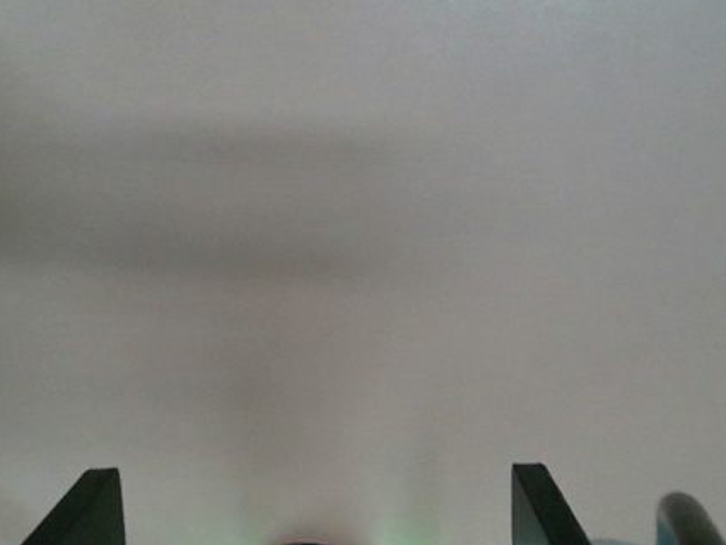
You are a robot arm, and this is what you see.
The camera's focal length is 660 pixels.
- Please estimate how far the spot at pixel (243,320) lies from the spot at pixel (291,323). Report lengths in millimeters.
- ~47 millimeters
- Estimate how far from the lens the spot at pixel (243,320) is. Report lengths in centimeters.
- Approximately 65 centimeters.
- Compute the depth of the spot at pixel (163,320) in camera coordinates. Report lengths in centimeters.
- That's 66 centimeters.
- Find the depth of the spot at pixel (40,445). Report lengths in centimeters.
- Approximately 72 centimeters.
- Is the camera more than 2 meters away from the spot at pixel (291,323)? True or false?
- False.
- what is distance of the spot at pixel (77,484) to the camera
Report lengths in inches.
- About 6 inches.
